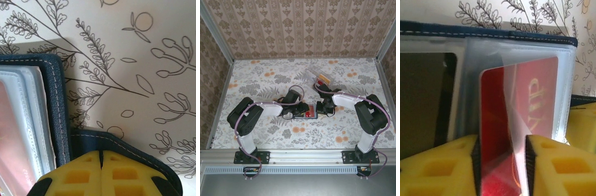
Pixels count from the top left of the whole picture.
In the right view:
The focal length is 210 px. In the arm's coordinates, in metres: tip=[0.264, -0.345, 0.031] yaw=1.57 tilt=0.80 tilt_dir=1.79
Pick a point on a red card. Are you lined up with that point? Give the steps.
Red card: at (511, 116)
Going straight down, the gripper lands at: (503, 144)
Gap right in the picture ~ 0.003 m
Gap up in the picture ~ 0.013 m
Picture right, in the arm's axes = (cos(yaw), sin(yaw)) = (cos(1.57), sin(1.57)) = (0.001, 1.000)
Picture up, in the arm's axes = (-sin(yaw), cos(yaw)) = (-1.000, 0.001)
Move = gap right * picture right + gap up * picture up = 0.003 * (0.001, 1.000) + 0.013 * (-1.000, 0.001) = (-0.013, 0.003) m
New position = tip + move = (0.264, -0.345) + (-0.013, 0.003) = (0.251, -0.342) m
Length of the move = sqrt((-0.013)**2 + 0.003**2) = 0.013 m
Lined up (within 0.02 m)? 0.013 < 0.02, so yes
